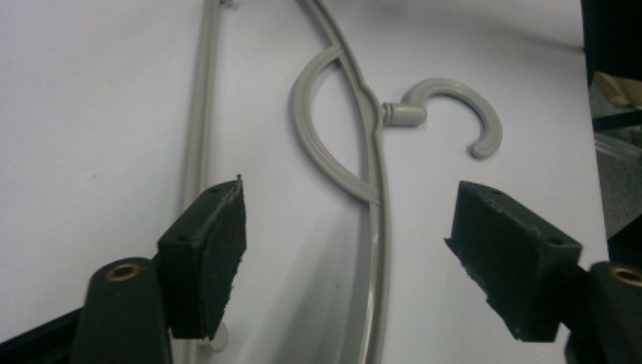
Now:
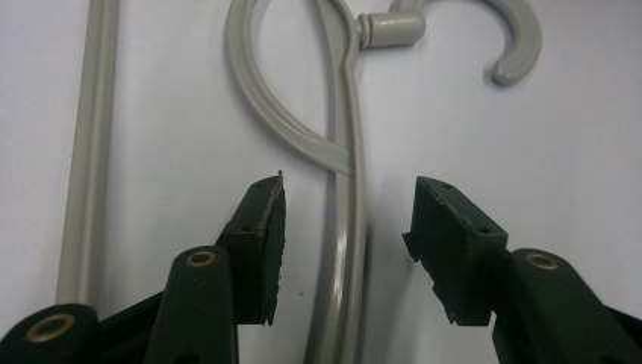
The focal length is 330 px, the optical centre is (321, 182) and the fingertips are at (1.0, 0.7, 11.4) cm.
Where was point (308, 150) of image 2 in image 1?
[348, 184]
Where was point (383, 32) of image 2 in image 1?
[400, 115]
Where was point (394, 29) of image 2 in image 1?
[407, 114]
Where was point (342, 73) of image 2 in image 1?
[373, 138]
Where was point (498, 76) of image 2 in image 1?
[475, 153]
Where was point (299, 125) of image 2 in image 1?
[342, 168]
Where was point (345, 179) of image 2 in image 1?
[376, 208]
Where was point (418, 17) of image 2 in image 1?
[422, 108]
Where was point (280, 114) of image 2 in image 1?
[329, 159]
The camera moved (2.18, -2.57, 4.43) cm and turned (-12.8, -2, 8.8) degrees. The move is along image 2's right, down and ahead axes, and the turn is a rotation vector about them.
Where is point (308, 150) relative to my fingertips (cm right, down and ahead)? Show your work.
Same point in image 1: (348, 184)
Lens distortion: small
Corrected for the turn = (348, 184) rotated by (12.8, 2, -8.8) degrees = (355, 104)
Disparity in x = 355 - 308 = 47 px
Pixels from centre = 355 - 321 = 34 px
Depth = (focal length × move right - pixels from centre × move ahead) / disparity = (330 × 2.18 - 34 × 4.43) / 47 = (719.4 - 150.62) / 47 = 568.78 / 47 = 12.1 cm
Right of the camera = (x - centre x) × depth / focal length = (308 - 321) × 12.1 / 330 = -0.5 cm
Down from the camera = (y - centre y) × depth / focal length = (150 - 182) × 12.1 / 330 = -1.2 cm
From the fingertips = (right, down, depth) - fingertips = (-0.5, -1.2, 12.1) - (1.0, 0.7, 11.4) = (-1.5, -1.9, 0.7) cm
Between the fingers? maybe
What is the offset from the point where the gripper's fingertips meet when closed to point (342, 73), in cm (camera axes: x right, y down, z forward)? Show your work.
Same point in image 1: (373, 138)
Lens distortion: small
Corrected for the turn = (373, 138) rotated by (12.8, 2, -8.8) degrees = (375, 50)
Disparity in x = 375 - 342 = 33 px
Pixels from centre = 375 - 321 = 54 px
Depth = (focal length × move right - pixels from centre × move ahead) / disparity = (330 × 2.18 - 54 × 4.43) / 33 = (719.4 - 239.22) / 33 = 480.18 / 33 = 14.6 cm
Right of the camera = (x - centre x) × depth / focal length = (342 - 321) × 14.6 / 330 = 0.9 cm
Down from the camera = (y - centre y) × depth / focal length = (73 - 182) × 14.6 / 330 = -4.8 cm
From the fingertips = (right, down, depth) - fingertips = (0.9, -4.8, 14.6) - (1.0, 0.7, 11.4) = (-0.1, -5.5, 3.2) cm
Between the fingers? no
